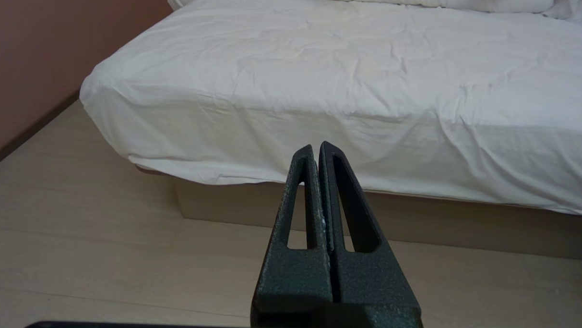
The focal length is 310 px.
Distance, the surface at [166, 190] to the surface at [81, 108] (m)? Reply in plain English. Estimated: 0.82m.
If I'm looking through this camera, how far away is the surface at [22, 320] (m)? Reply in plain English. The surface at [22, 320] sits about 0.85m away.
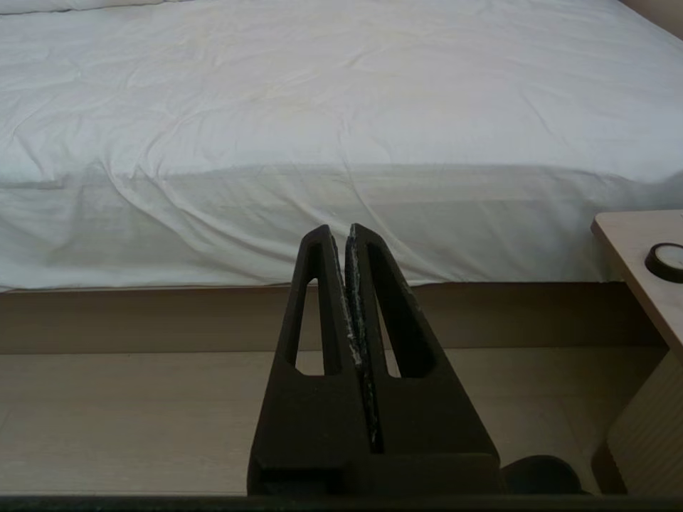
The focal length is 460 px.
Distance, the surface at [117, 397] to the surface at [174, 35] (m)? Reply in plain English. Estimated: 0.89m.
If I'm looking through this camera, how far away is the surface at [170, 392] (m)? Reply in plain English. The surface at [170, 392] sits about 1.02m away.
